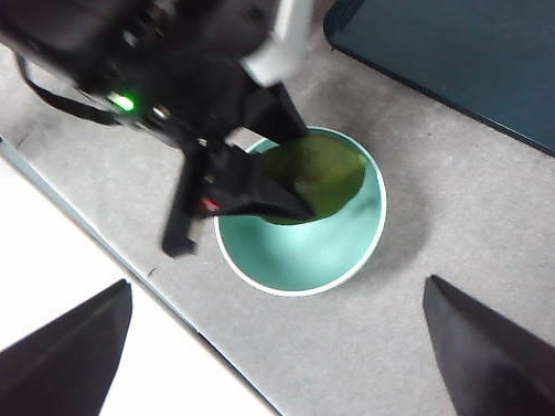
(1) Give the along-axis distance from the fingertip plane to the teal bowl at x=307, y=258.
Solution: Approx. 21.4 centimeters.
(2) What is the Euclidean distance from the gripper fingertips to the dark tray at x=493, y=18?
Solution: My estimate: 36.0 centimeters.
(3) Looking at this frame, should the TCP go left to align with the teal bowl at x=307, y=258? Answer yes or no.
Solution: no
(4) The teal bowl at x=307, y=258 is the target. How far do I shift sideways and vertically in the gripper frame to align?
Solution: The gripper should go 2.1 centimeters right and 11.9 centimeters down.
